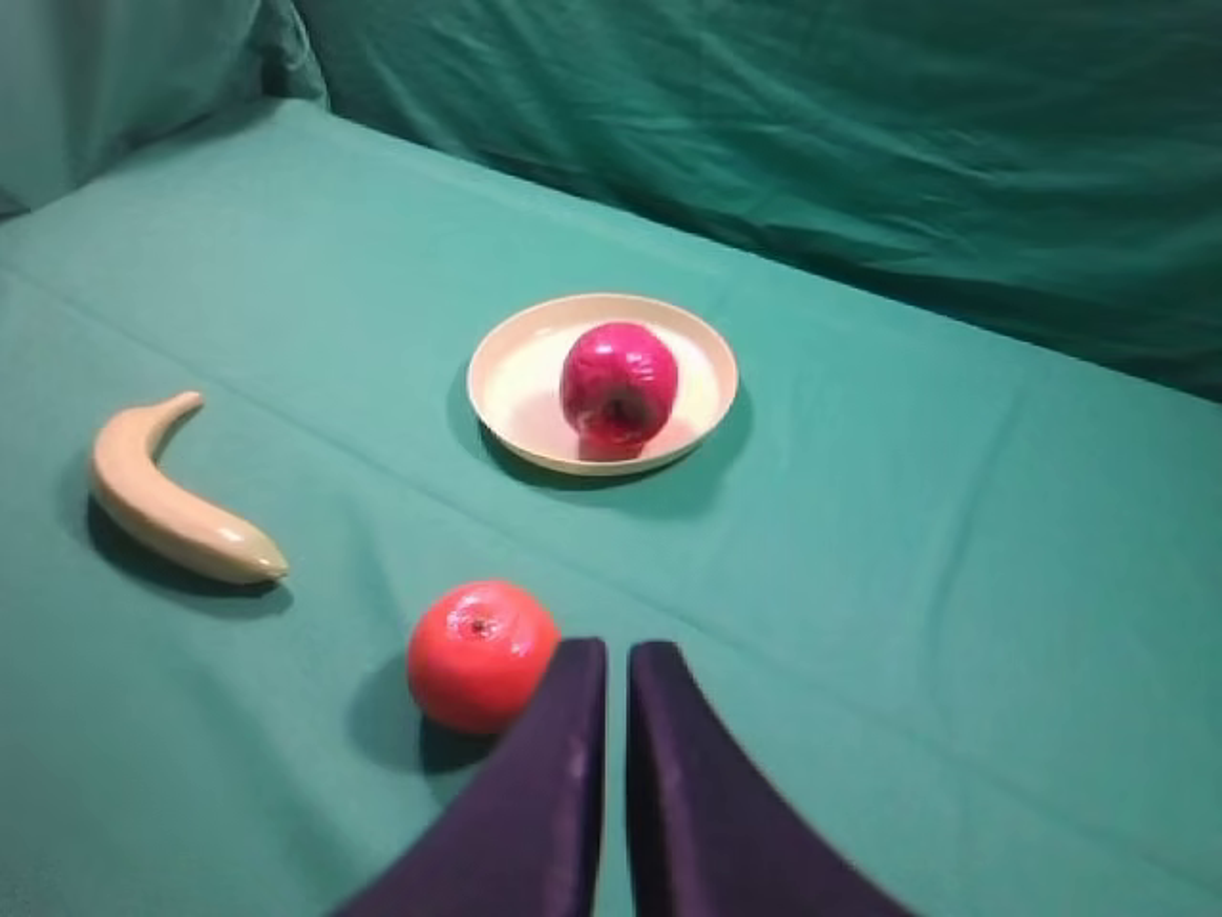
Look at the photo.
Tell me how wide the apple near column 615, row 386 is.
A gripper closing on the apple near column 615, row 386 needs an opening of about 2.9 inches.
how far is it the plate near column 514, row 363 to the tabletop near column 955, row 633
The real-world distance between the plate near column 514, row 363 and the tabletop near column 955, row 633 is approximately 13.5 inches.
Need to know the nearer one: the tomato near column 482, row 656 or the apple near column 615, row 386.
The tomato near column 482, row 656 and the apple near column 615, row 386 differ in depth, and the closer of them is the tomato.
